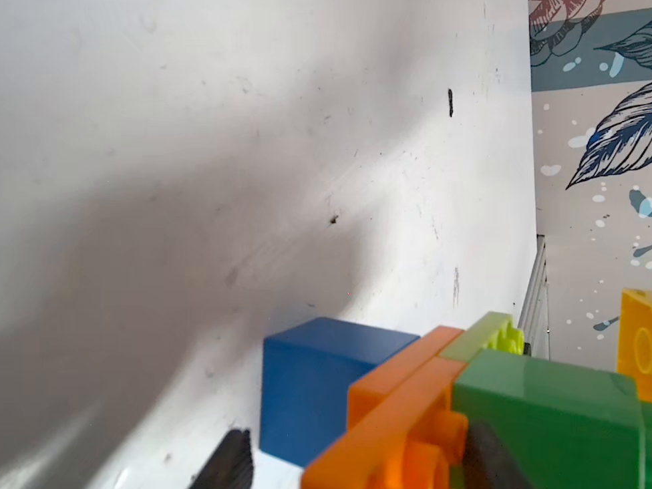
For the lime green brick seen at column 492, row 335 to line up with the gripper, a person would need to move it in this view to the left.
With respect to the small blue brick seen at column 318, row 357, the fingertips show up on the right side of the frame.
